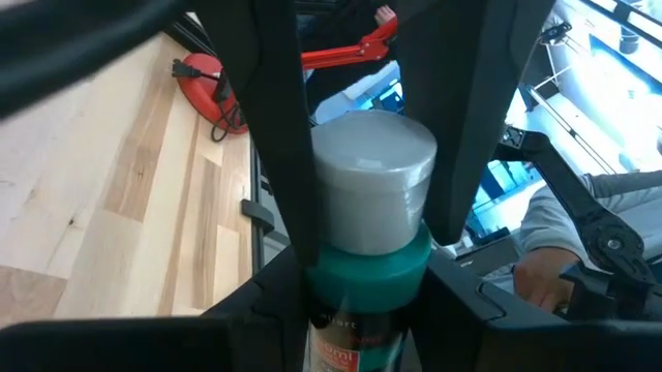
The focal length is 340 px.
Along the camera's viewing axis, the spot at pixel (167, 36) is 545 mm out.
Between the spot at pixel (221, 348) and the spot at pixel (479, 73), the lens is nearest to the spot at pixel (221, 348).
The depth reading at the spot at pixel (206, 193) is 428 mm.
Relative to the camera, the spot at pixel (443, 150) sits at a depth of 78 mm.
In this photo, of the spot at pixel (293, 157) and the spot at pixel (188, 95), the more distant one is the spot at pixel (188, 95).
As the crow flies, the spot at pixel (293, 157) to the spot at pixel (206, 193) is 393 mm.
